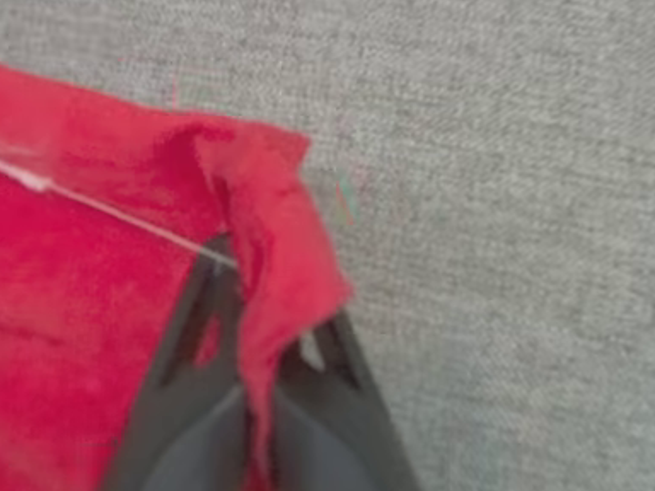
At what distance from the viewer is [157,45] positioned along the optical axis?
0.466 ft

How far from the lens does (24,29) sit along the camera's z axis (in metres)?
0.144

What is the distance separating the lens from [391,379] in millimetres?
135

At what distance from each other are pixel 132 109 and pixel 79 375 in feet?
0.144

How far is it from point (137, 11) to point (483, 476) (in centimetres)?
9.5

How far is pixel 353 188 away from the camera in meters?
0.138

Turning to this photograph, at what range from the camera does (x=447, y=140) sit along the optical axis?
0.137 meters

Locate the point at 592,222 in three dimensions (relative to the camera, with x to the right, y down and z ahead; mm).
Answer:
(40, -4, 135)

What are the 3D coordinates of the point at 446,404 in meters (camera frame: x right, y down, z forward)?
(0.018, 0.024, 0.135)

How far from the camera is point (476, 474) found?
0.134m

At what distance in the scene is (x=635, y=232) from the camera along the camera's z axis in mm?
134

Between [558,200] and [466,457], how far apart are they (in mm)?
42

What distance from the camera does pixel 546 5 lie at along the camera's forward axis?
0.138 metres

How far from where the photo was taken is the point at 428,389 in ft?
0.443

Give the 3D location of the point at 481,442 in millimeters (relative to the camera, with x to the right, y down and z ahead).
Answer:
(23, 30, 134)
